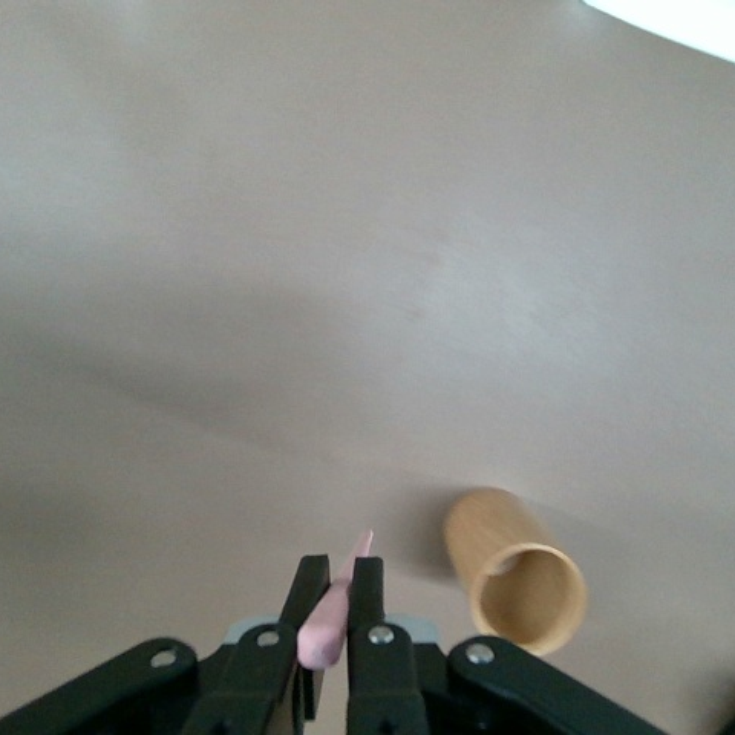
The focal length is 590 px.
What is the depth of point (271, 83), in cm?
47.0
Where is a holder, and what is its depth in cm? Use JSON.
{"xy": [516, 584], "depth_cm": 49.2}
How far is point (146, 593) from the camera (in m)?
0.525
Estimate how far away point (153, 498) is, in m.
0.513
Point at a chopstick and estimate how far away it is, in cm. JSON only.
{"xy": [336, 620], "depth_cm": 12.5}
